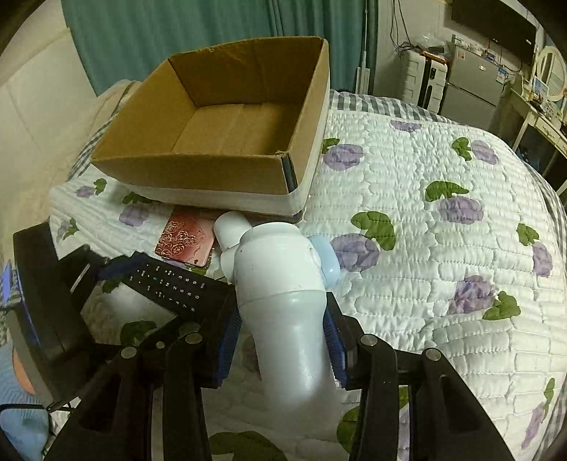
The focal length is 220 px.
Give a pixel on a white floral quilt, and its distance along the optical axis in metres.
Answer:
[426, 230], 0.165 metres

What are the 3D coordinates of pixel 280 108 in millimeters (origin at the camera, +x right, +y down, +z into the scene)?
(-3, -170, 280)

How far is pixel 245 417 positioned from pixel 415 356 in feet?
0.427

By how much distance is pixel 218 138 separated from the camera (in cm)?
27.6

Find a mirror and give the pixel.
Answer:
(551,73)

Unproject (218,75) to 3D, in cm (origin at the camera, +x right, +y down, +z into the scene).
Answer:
(-8.8, -21.4, 24.6)

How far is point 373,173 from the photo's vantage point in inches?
8.57

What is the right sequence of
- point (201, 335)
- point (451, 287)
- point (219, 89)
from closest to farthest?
point (201, 335), point (451, 287), point (219, 89)

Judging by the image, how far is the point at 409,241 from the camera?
0.168 m

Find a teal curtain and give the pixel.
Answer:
[172, 22]

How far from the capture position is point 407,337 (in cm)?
12.8

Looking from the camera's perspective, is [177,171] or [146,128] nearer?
[177,171]

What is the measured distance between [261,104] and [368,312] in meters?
0.296

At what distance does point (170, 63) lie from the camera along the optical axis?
0.723 feet

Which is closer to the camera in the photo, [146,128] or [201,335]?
[201,335]

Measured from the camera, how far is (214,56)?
0.703ft

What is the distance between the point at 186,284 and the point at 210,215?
8.2cm

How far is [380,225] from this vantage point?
0.618ft

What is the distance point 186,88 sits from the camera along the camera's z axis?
26.9cm

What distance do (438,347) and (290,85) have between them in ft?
1.040
